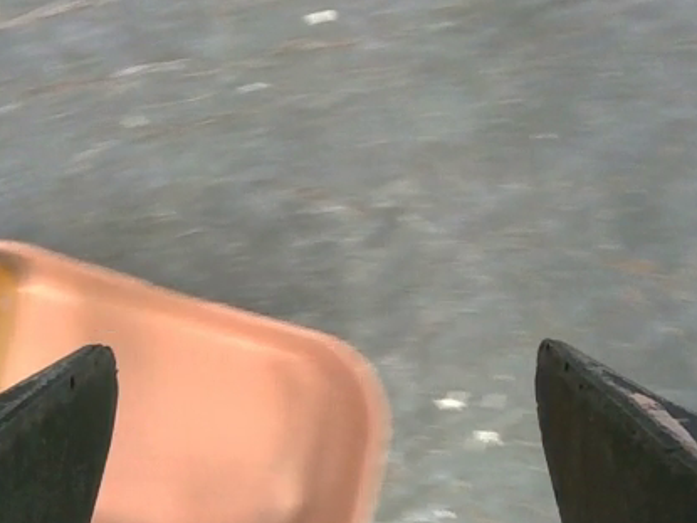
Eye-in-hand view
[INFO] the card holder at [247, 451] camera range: 12 inches
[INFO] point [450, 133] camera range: 15 inches
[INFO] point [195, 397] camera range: 12 inches
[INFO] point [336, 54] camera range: 14 inches
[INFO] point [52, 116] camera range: 12 inches
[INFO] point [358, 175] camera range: 14 inches
